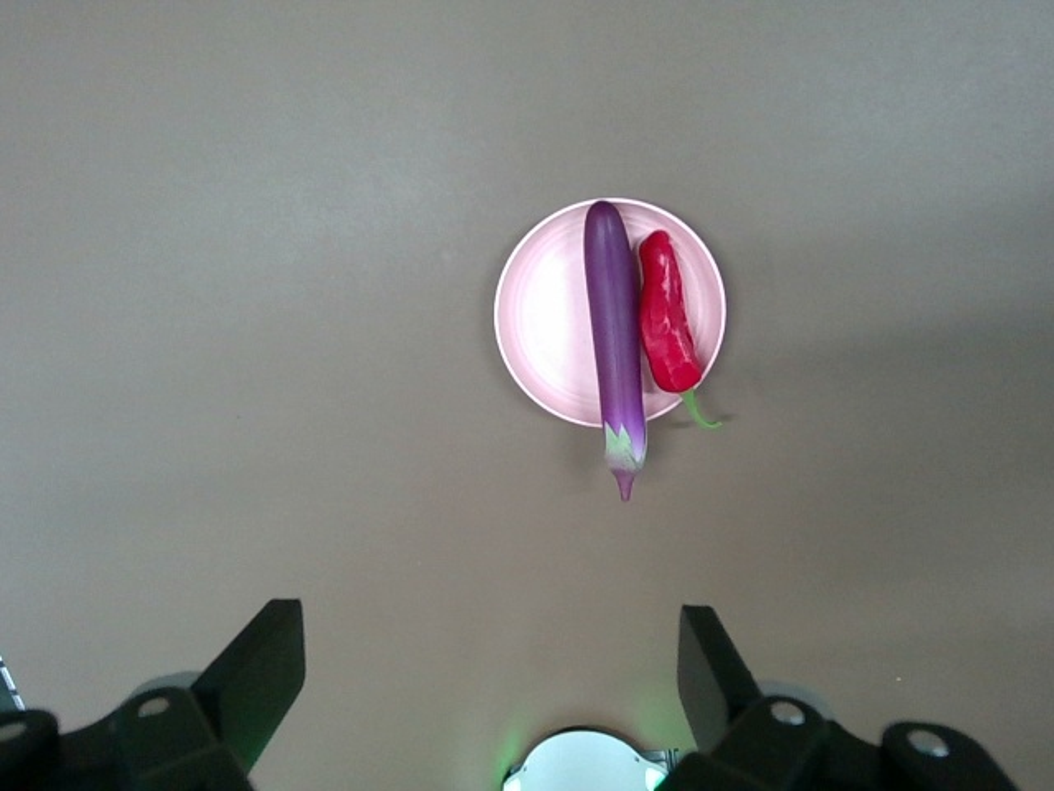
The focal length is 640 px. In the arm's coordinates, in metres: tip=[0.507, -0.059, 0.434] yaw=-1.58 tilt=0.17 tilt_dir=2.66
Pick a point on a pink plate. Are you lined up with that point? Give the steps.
Pink plate: at (544, 330)
Going straight down, the gripper lands at: (557, 359)
Error right in the picture ~ -0.011 m
Error up in the picture ~ 0.026 m
Picture right, in the arm's axes = (cos(yaw), sin(yaw)) = (cos(-1.58), sin(-1.58)) = (-0.009, -1.000)
Picture up, in the arm's axes = (-sin(yaw), cos(yaw)) = (1.000, -0.009)
Move = error right * picture right + error up * picture up = -0.011 * (-0.009, -1.000) + 0.026 * (1.000, -0.009) = (0.026, 0.011) m
Target = tip + move = (0.507, -0.059) + (0.026, 0.011) = (0.533, -0.048) m
Distance to move = sqrt(0.026**2 + 0.011**2) = 0.028 m
Lined up (within 0.02 m)? 0.028 >= 0.02, so no
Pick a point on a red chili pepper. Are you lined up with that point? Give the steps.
Red chili pepper: at (664, 322)
Going straight down, the gripper lands at: (557, 359)
Error right in the picture ~ 0.090 m
Error up in the picture ~ 0.038 m
Picture right, in the arm's axes = (cos(yaw), sin(yaw)) = (cos(-1.58), sin(-1.58)) = (-0.009, -1.000)
Picture up, in the arm's axes = (-sin(yaw), cos(yaw)) = (1.000, -0.009)
Move = error right * picture right + error up * picture up = 0.090 * (-0.009, -1.000) + 0.038 * (1.000, -0.009) = (0.037, -0.090) m
Target = tip + move = (0.507, -0.059) + (0.037, -0.090) = (0.544, -0.149) m
Distance to move = sqrt(0.037**2 + (-0.090)**2) = 0.097 m
Lined up (within 0.02 m)? 0.097 >= 0.02, so no
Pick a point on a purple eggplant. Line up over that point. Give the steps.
Purple eggplant: at (613, 284)
Going straight down, the gripper lands at: (557, 359)
Error right in the picture ~ 0.047 m
Error up in the picture ~ 0.069 m
Picture right, in the arm's axes = (cos(yaw), sin(yaw)) = (cos(-1.58), sin(-1.58)) = (-0.009, -1.000)
Picture up, in the arm's axes = (-sin(yaw), cos(yaw)) = (1.000, -0.009)
Move = error right * picture right + error up * picture up = 0.047 * (-0.009, -1.000) + 0.069 * (1.000, -0.009) = (0.069, -0.048) m
Target = tip + move = (0.507, -0.059) + (0.069, -0.048) = (0.576, -0.107) m
Distance to move = sqrt(0.069**2 + (-0.048)**2) = 0.084 m
Lined up already (within 0.02 m)? 0.084 >= 0.02, so no
